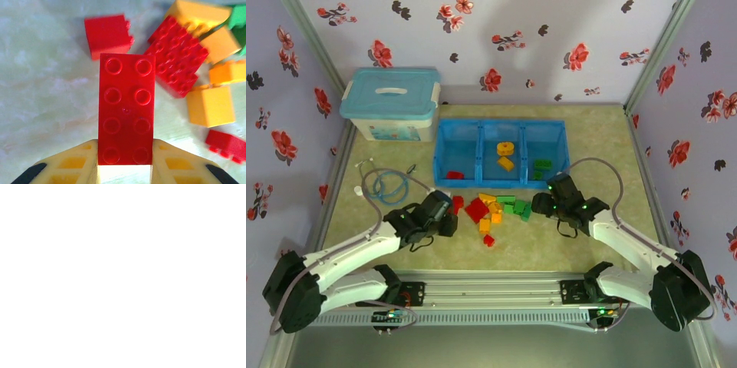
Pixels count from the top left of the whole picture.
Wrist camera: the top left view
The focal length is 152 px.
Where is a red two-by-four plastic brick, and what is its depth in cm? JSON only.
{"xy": [126, 107], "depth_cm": 8.3}
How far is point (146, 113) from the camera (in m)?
0.083
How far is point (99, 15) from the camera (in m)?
0.171
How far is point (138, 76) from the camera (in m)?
0.083
